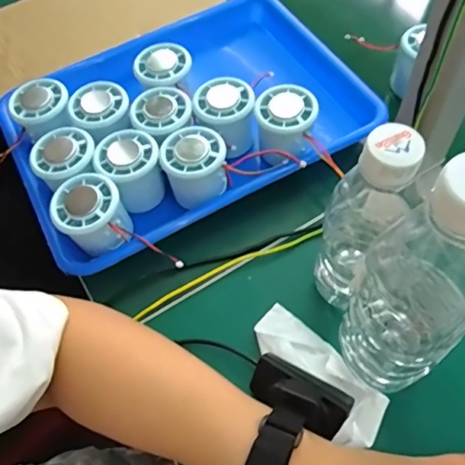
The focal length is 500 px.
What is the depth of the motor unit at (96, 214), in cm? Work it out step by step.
Endpoints: (72, 177), (105, 252)
Real size ≈ 7.0 cm
Size in the image = √((105 - 72)² + (252 - 177)²) = 82 px
Depth = focal length · real size / size in the image = 500 · 7.0 / 82 = 42.7 cm
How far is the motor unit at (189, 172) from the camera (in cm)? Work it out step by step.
Endpoints: (193, 125), (193, 208)
Real size ≈ 7.4 cm
Size in the image = 208 - 125 = 83 px
Depth = focal length · real size / size in the image = 500 · 7.4 / 83 = 44.6 cm
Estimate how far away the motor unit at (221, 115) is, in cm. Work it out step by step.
Endpoints: (228, 77), (228, 159)
Real size ≈ 7.7 cm
Size in the image = 159 - 77 = 82 px
Depth = focal length · real size / size in the image = 500 · 7.7 / 82 = 47.0 cm
